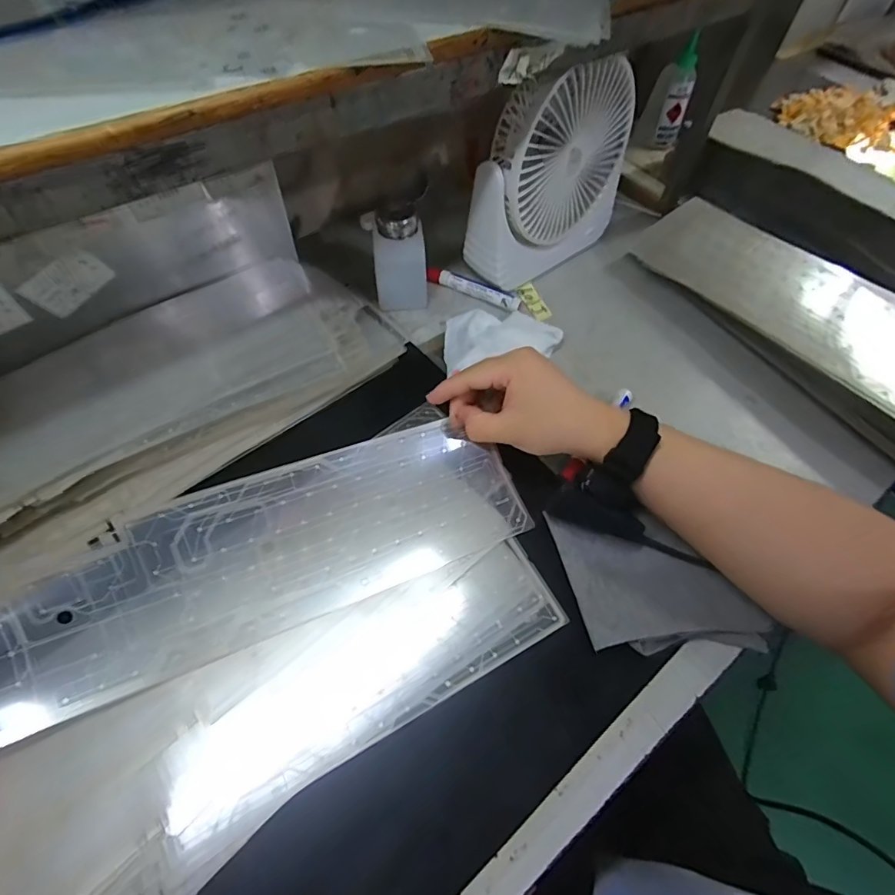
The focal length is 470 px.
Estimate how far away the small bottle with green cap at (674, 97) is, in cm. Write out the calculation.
Opposite edges: (694, 31), (671, 147)
Physical size ≈ 17.3 cm
Apparent size = sqrt((694 - 671)^2 + (147 - 31)^2) = 118 px
Depth = focal length * physical size / apparent size = 470 * 17.3 / 118 = 68.9 cm
